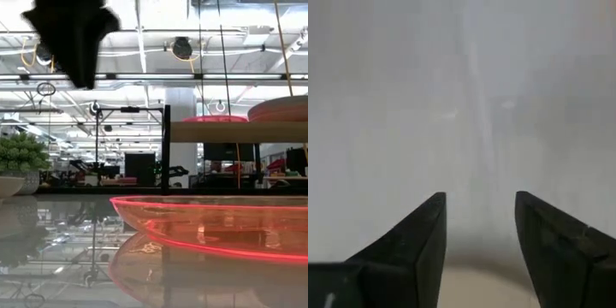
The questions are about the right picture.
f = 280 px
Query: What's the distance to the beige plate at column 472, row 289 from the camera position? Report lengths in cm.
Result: 27.1 cm
